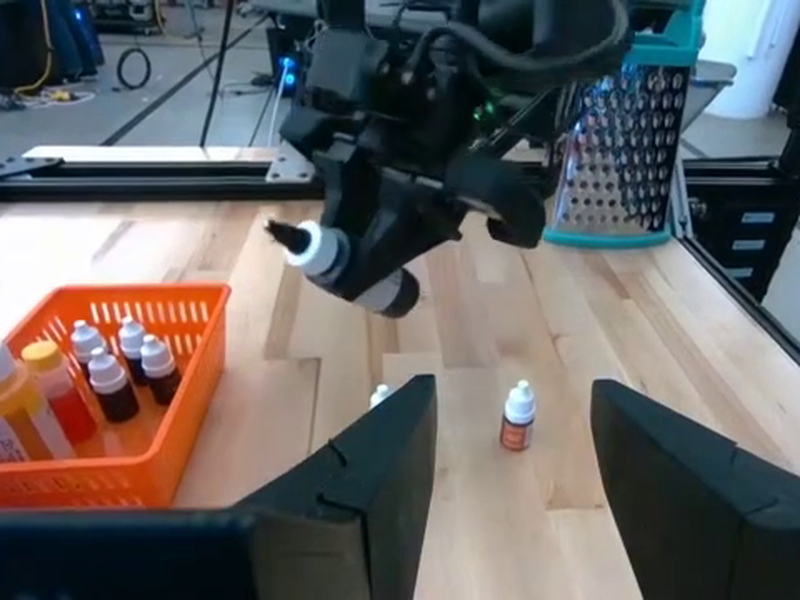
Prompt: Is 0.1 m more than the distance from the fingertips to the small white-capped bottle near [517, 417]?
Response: No

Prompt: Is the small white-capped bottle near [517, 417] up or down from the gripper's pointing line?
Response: Down

